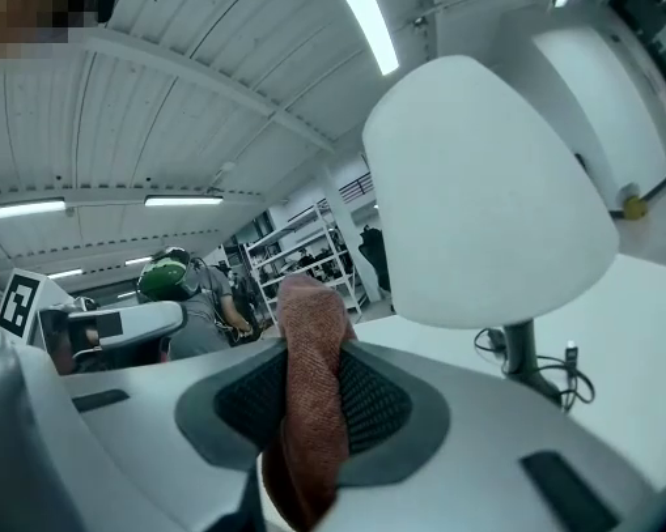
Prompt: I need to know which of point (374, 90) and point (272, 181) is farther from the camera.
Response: Point (272, 181)

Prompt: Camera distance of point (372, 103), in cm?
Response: 242 cm

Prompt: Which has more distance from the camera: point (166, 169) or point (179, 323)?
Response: Point (166, 169)

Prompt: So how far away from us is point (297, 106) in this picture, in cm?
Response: 198 cm

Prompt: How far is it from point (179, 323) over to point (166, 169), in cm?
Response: 300 cm

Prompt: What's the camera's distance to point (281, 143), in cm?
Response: 261 cm

